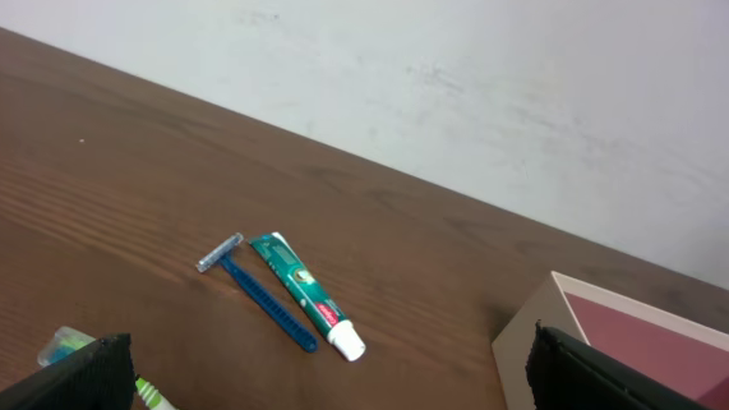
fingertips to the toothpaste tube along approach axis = 18.0 cm.
